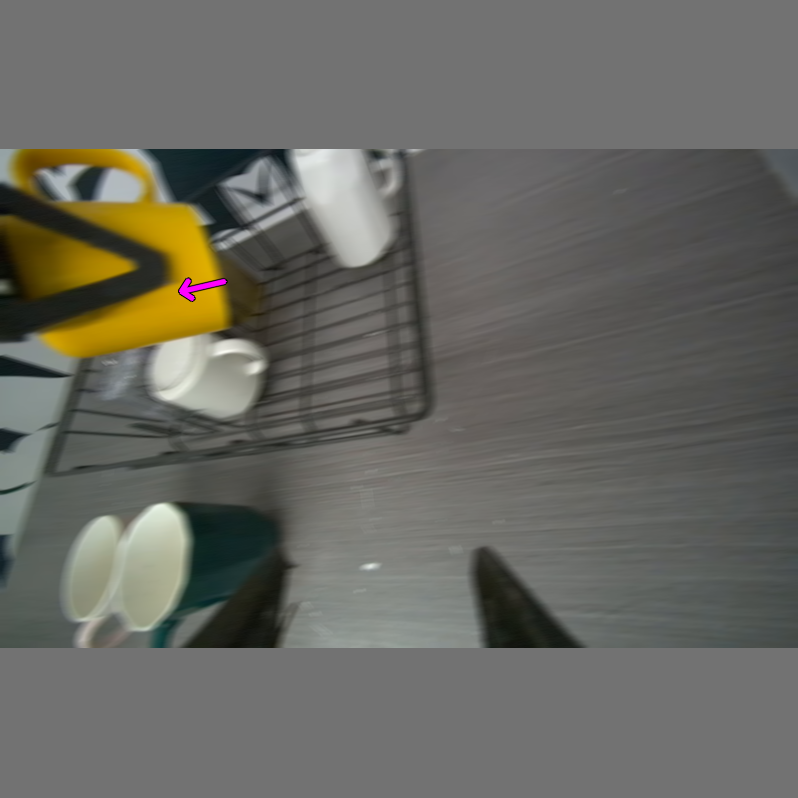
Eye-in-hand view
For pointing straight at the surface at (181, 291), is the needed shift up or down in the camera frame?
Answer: Up
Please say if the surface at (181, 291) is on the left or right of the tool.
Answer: Left
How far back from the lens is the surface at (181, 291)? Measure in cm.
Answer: Around 17.5 cm
